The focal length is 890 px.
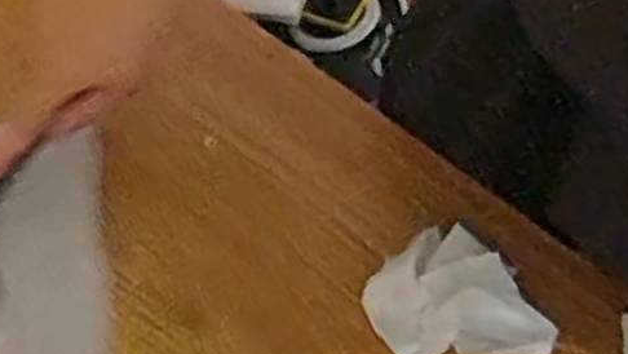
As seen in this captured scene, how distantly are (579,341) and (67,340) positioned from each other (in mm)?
305

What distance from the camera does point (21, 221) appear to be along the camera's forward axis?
1.718ft

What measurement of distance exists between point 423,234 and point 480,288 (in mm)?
49

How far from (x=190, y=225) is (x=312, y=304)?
89 millimetres

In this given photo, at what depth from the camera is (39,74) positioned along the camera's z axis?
23.02 inches

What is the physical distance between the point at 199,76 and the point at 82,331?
19.8 cm

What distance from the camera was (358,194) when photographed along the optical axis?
0.595 meters

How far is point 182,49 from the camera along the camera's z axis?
2.015 feet

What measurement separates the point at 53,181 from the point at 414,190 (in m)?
0.236

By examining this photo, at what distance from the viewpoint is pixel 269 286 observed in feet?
1.782

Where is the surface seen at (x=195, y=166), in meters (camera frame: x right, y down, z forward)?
(-0.078, -0.007, 0.578)

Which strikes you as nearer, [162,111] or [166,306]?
[166,306]

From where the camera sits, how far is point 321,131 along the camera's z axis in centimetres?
61.6

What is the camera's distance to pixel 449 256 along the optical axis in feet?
1.825

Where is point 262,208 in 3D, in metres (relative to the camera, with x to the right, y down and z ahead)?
(-0.033, 0.020, 0.573)

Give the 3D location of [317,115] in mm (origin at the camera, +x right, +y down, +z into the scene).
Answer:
(2, -43, 622)

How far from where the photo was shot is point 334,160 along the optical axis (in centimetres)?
60.6

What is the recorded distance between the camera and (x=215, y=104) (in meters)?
0.603

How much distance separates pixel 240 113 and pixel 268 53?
5.6 centimetres

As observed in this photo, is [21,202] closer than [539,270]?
Yes
